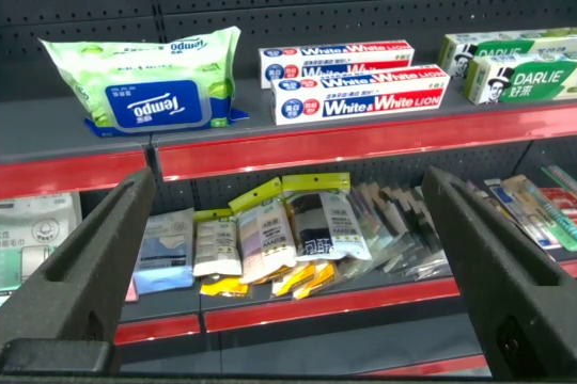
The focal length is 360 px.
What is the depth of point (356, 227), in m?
0.714
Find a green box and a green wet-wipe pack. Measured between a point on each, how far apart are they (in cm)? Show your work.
Green box: pixel (532, 76), depth ≈ 42.8 cm
Green wet-wipe pack: pixel (150, 86), depth ≈ 36.5 cm
Gap across the image ≈ 45.0 cm
Depth gap = 42.8 − 36.5 = 6.3 cm
Total distance = √(gap across the image² + depth gap²) = √(45.0² + 6.3²) = 45.4 cm
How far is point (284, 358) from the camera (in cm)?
98.0
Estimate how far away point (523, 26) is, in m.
0.662
